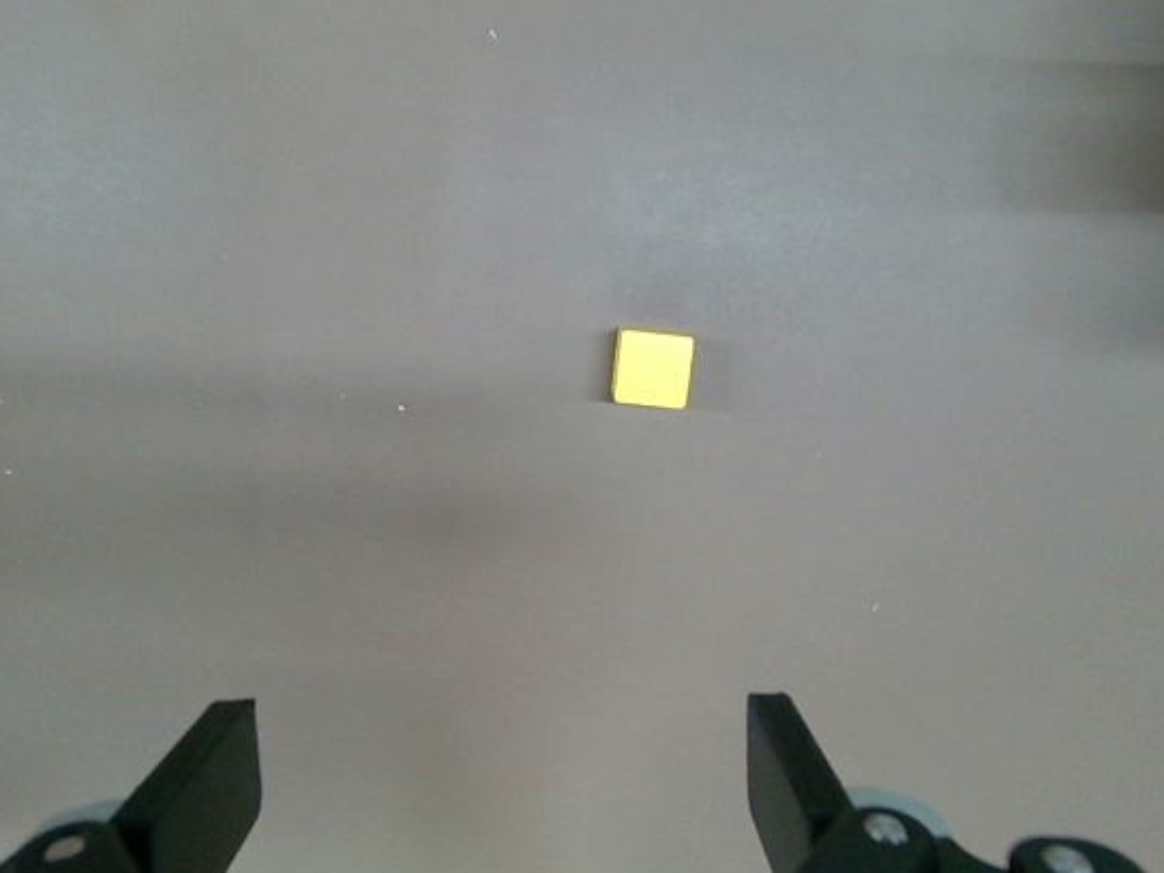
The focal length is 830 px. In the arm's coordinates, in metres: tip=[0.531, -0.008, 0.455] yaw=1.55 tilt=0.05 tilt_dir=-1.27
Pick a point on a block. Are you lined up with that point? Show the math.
Block: pixel (652, 370)
Where the gripper would land: (569, 406)
Gap right in the picture ~ 0.058 m
Gap up in the picture ~ 0.031 m
Picture right, in the arm's axes = (cos(yaw), sin(yaw)) = (cos(1.55), sin(1.55)) = (0.021, 1.000)
Picture up, in the arm's axes = (-sin(yaw), cos(yaw)) = (-1.000, 0.021)
Move = gap right * picture right + gap up * picture up = 0.058 * (0.021, 1.000) + 0.031 * (-1.000, 0.021) = (-0.030, 0.059) m
Goal = tip + move = (0.531, -0.008) + (-0.030, 0.059) = (0.501, 0.051) m
Length of the move = sqrt((-0.030)**2 + 0.059**2) = 0.066 m
Lined up (within 0.02 m)? 0.066 >= 0.02, so no
